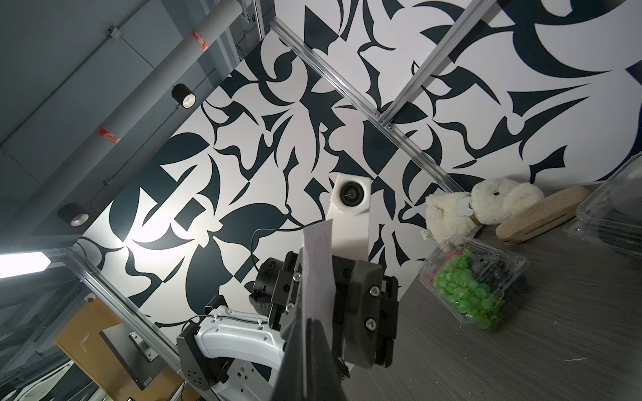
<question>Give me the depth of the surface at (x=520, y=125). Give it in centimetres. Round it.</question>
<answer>51 centimetres</answer>
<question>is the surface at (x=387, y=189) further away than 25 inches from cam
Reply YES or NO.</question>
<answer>YES</answer>
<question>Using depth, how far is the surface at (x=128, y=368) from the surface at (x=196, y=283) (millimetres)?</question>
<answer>257 millimetres</answer>
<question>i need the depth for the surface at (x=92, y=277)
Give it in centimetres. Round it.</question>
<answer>70 centimetres</answer>
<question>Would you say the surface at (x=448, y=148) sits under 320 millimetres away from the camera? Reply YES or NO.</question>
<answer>NO</answer>
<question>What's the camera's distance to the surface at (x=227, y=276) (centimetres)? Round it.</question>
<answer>75 centimetres</answer>
